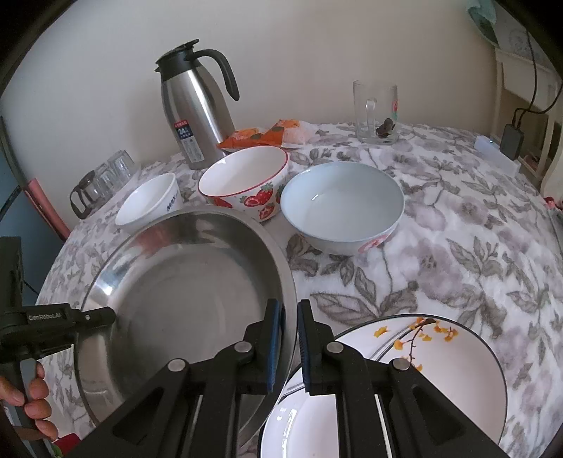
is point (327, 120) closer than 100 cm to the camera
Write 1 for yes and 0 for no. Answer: 1
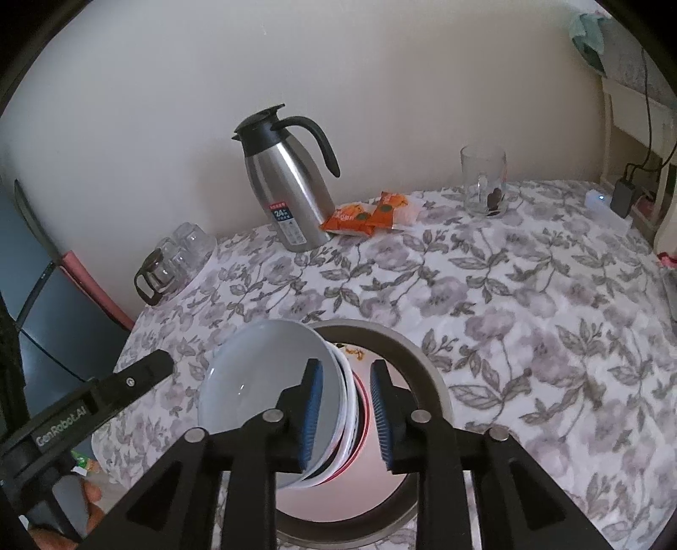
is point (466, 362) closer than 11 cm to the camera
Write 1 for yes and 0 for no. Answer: 0
